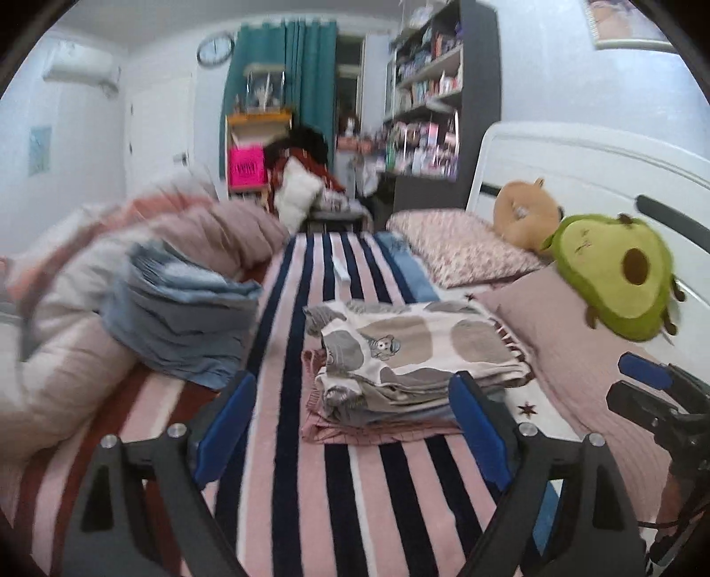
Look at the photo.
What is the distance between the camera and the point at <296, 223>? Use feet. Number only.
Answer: 5.6
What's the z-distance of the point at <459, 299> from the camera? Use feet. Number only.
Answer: 2.2
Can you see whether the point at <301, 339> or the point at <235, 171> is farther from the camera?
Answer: point at <235, 171>
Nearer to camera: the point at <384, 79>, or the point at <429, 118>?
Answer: point at <429, 118>
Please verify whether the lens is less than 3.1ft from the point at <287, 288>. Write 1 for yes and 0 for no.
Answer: 1
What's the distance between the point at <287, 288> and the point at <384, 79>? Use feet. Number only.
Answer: 8.9
